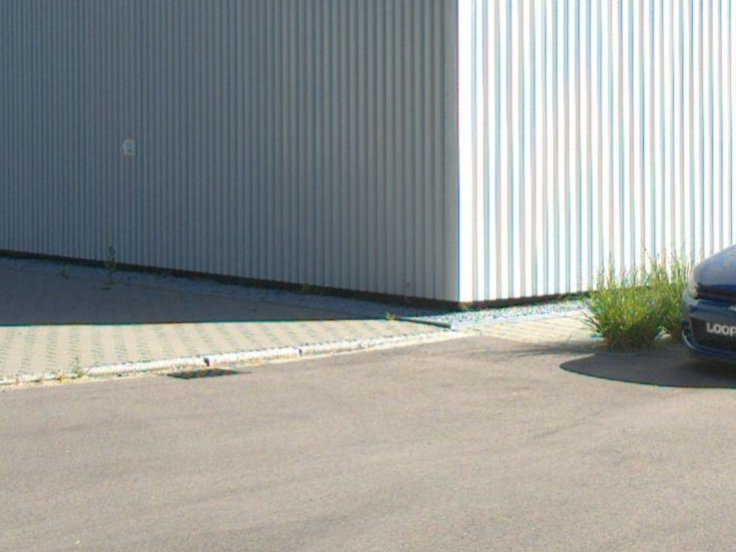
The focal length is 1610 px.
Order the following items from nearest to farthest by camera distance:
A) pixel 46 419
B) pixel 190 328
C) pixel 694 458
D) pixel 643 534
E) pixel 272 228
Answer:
pixel 643 534
pixel 694 458
pixel 46 419
pixel 190 328
pixel 272 228

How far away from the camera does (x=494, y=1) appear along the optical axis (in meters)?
14.8

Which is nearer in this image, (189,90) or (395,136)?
(395,136)

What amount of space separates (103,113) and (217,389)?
971 centimetres

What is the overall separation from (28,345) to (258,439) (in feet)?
16.9

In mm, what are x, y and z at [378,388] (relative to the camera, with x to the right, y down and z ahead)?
(82, 730, 11118)

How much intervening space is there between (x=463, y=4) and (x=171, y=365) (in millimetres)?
4496

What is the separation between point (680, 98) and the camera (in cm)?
1637

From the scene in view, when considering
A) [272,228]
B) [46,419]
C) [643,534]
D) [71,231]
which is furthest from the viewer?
[71,231]

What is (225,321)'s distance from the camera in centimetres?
1508

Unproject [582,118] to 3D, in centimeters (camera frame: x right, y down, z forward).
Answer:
(209, -146, 1558)

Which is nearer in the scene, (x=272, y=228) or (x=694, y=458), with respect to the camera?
(x=694, y=458)

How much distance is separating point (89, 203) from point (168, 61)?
261cm

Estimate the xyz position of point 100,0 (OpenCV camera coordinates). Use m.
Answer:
(-3.33, -3.28, 20.17)

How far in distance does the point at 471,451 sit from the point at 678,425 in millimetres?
1570

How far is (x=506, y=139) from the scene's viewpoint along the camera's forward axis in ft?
49.2

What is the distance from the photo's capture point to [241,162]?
58.2 feet

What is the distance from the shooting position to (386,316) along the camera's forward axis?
15.1m

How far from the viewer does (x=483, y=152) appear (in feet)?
48.6

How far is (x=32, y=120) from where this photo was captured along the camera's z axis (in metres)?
21.8

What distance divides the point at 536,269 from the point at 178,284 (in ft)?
16.2

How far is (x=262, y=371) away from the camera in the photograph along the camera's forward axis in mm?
12321

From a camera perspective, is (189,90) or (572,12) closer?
(572,12)
